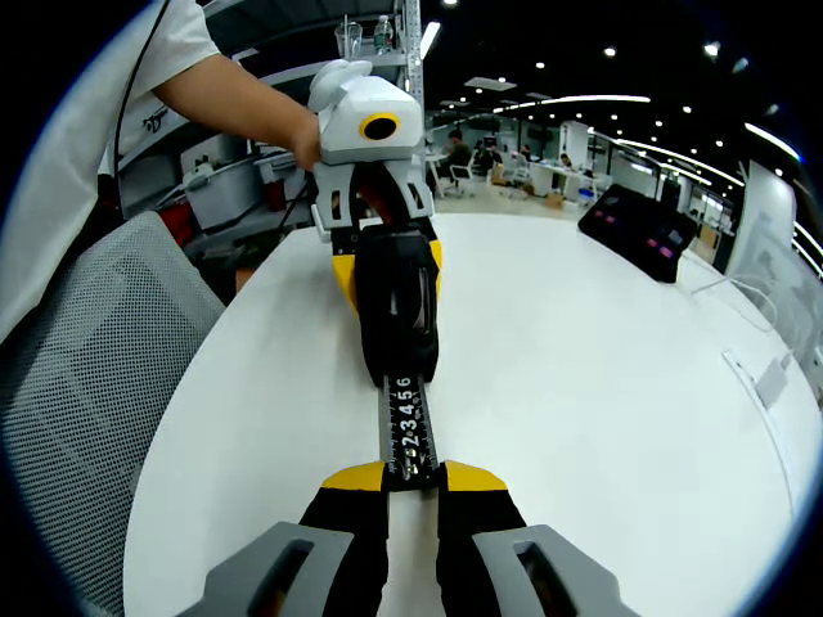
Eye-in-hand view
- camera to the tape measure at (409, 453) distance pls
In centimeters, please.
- approximately 11.7 centimeters
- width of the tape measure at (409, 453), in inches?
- approximately 0.9 inches
